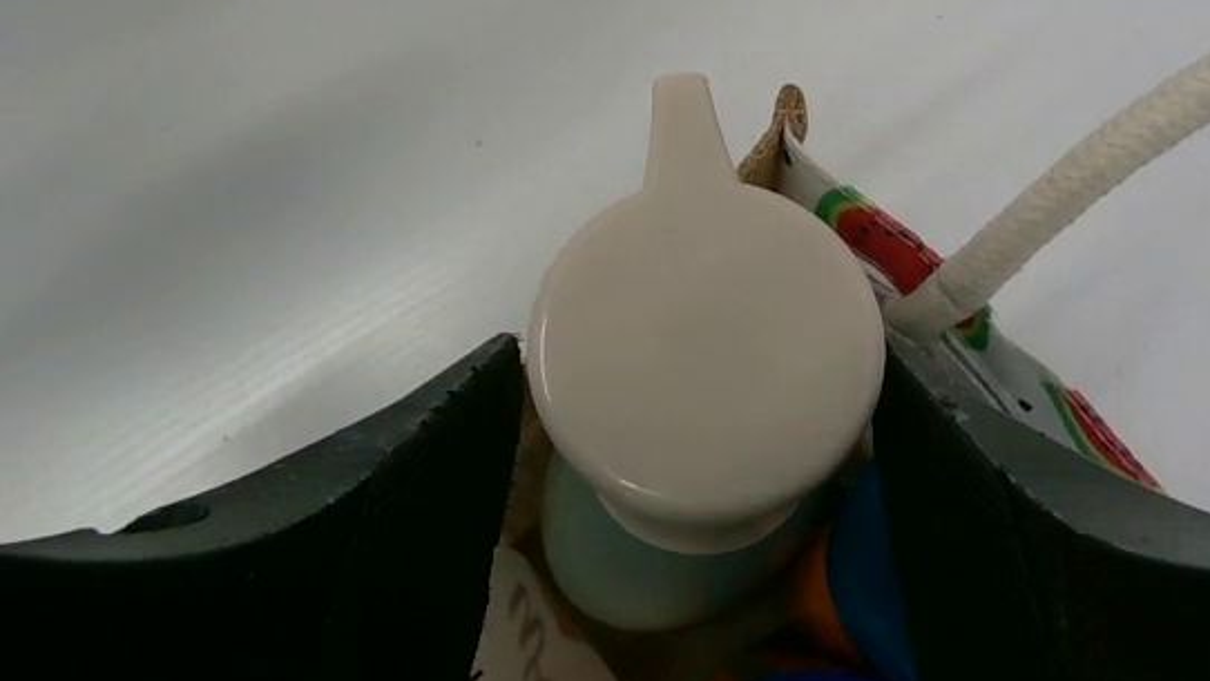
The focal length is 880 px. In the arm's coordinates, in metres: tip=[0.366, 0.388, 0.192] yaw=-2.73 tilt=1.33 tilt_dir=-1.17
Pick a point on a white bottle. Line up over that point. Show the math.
White bottle: pixel (706, 340)
Going straight down, the gripper lands at: (692, 356)
Offset right in the picture ≈ 0.001 m
Offset up in the picture ≈ -0.009 m
Picture right, in the arm's axes = (cos(yaw), sin(yaw)) = (cos(-2.73), sin(-2.73)) = (-0.916, -0.400)
Picture up, in the arm's axes = (-sin(yaw), cos(yaw)) = (0.400, -0.916)
Move = offset right × picture right + offset up × picture up = 0.001 × (-0.916, -0.400) + (-0.009) × (0.400, -0.916) = (-0.005, 0.008) m
Goal = tip + move = (0.366, 0.388) + (-0.005, 0.008) = (0.361, 0.396) m
Length of the move = √((-0.005)² + 0.008²) = 0.009 m
Lined up already (within 0.02 m)? 0.009 < 0.02, so yes
